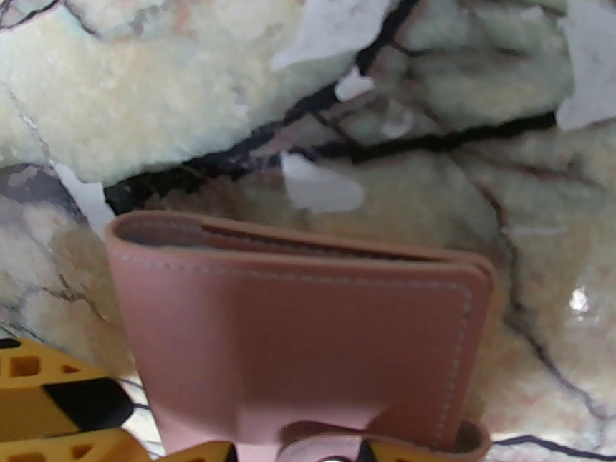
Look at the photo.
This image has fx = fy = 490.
To point straight at the card holder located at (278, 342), the robot's hand shifts in its camera picture up.
Measured left/right from the fingertips, the card holder sits 0.7cm left.
